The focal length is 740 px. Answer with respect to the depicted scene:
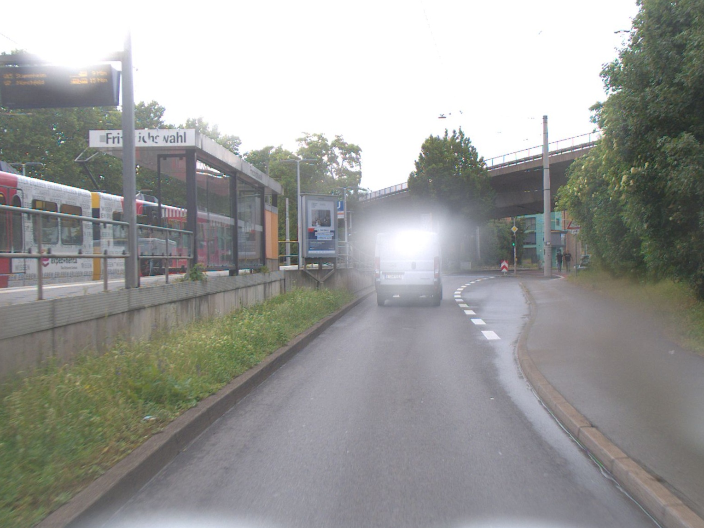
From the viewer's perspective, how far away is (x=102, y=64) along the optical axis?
10504 millimetres

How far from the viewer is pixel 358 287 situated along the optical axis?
28.9 metres

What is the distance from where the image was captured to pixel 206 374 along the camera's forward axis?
804 cm

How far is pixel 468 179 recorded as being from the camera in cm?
6422

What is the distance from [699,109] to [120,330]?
1005cm

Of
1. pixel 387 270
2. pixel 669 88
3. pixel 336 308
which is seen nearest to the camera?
pixel 669 88

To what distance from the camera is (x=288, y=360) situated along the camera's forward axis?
35.9 feet

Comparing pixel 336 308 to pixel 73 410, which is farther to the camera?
pixel 336 308

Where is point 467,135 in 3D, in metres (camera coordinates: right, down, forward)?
(10.70, -11.34, 68.67)

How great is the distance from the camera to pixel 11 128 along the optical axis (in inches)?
1919

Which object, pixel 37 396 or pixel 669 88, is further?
pixel 669 88

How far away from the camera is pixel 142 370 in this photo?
23.7ft

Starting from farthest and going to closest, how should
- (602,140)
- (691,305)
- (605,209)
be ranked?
(605,209) > (602,140) > (691,305)

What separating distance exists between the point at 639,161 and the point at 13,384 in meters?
13.8

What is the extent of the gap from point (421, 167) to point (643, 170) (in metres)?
50.2

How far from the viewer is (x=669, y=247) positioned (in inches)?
604

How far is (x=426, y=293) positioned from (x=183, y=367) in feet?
48.9

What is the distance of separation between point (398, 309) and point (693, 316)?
32.3 ft

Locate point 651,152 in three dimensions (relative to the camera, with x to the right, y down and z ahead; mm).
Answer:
(5782, -2048, 14249)

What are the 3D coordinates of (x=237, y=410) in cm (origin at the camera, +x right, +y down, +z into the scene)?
(-115, 140, 750)

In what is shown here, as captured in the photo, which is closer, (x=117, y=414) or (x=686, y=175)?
(x=117, y=414)

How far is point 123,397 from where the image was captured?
6.57 meters

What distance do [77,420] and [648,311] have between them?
45.4 ft
